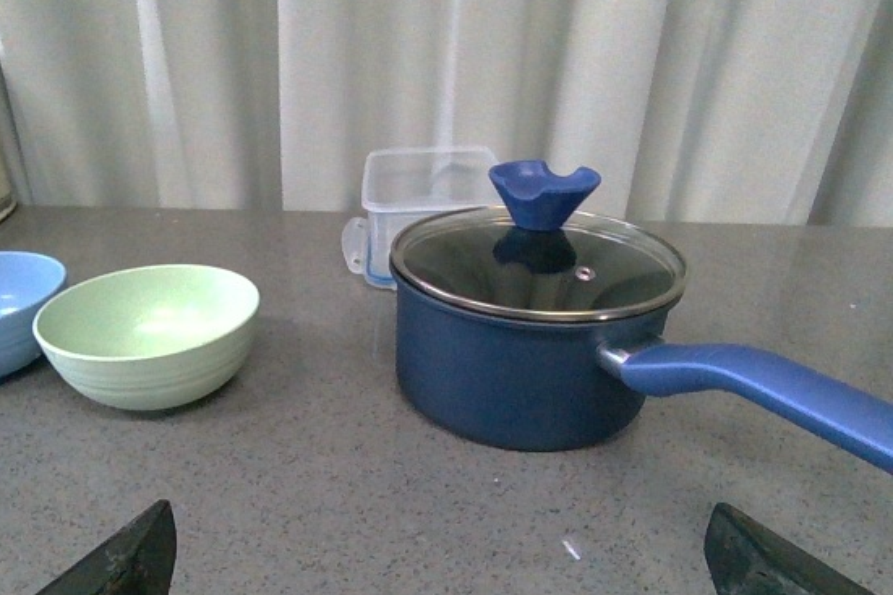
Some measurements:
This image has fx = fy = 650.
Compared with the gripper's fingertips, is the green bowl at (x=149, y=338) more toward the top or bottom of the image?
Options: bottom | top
top
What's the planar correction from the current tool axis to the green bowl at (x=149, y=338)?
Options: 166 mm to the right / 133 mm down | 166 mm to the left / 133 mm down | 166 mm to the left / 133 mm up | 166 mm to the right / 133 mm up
166 mm to the left / 133 mm down
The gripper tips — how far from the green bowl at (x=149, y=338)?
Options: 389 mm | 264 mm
389 mm
